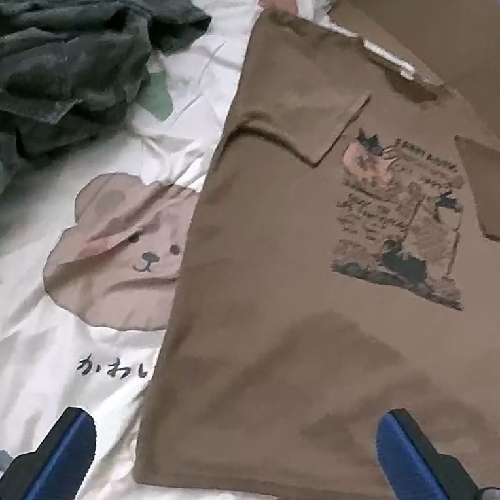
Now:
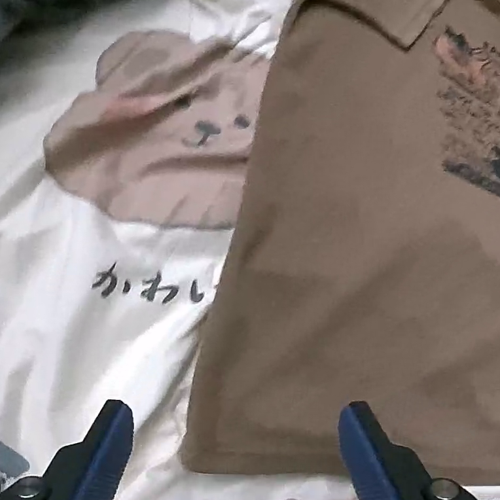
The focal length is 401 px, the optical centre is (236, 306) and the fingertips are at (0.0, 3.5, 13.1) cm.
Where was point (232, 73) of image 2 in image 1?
[169, 209]
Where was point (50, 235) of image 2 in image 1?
[49, 334]
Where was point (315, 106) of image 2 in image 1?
[229, 232]
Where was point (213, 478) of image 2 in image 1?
[155, 489]
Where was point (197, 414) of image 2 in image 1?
[142, 447]
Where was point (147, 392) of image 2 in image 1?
[110, 433]
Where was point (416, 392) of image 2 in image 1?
[299, 436]
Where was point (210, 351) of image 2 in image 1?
[150, 407]
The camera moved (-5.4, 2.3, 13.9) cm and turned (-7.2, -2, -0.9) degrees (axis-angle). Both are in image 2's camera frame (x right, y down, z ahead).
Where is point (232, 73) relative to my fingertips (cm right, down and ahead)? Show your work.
Match in image 1: (169, 209)
Lens distortion: too large to triangulate
Estimated depth: about 28.4 cm
Right of the camera: about -0.3 cm
Down from the camera: about -18.7 cm
From the fingertips = (right, down, depth) - fingertips = (-0.3, -18.7, 28.4) - (0.0, 3.5, 13.1) = (-0.3, -22.2, 15.3) cm
Between the fingers? no
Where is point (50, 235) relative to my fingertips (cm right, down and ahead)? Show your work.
Match in image 1: (49, 334)
Lens distortion: too large to triangulate
Estimated depth: about 24.0 cm
Right of the camera: about -12.1 cm
Down from the camera: about -4.6 cm
From the fingertips = (right, down, depth) - fingertips = (-12.1, -4.6, 24.0) - (0.0, 3.5, 13.1) = (-12.1, -8.1, 10.9) cm
Between the fingers? no
